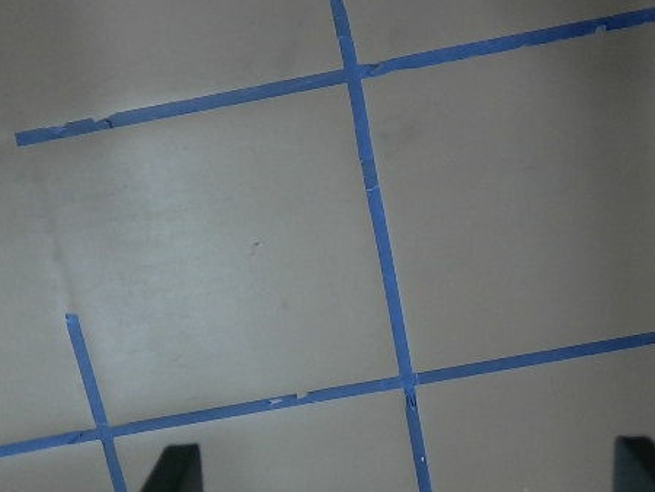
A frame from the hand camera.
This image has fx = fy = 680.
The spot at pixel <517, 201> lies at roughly 49 cm from the camera.
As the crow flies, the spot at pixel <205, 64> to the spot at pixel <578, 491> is 44 cm.
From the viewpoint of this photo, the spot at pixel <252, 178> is 50 cm away.
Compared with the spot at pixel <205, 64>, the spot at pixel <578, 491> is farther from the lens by 7 cm.
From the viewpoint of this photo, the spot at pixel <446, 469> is 55 cm away.
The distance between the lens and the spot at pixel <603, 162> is 48 cm.
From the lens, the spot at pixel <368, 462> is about 55 cm away.
